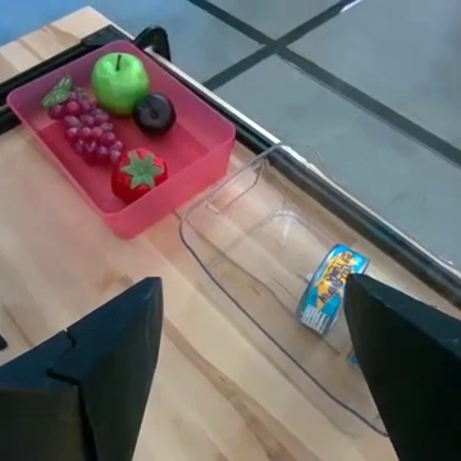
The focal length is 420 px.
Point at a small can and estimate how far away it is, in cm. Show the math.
Position in the image: (343, 263)
Endpoints: (308, 326), (351, 249)
Size in pixels = √((351 - 308)² + (326 - 249)²) = 88 px
Actual size ≈ 8.0 cm
Depth = focal length × actual size / size in pixels = 420 × 8.0 / 88 = 38.2 cm
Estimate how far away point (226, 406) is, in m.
0.391
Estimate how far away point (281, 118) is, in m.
1.781
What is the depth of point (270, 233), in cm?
49.1
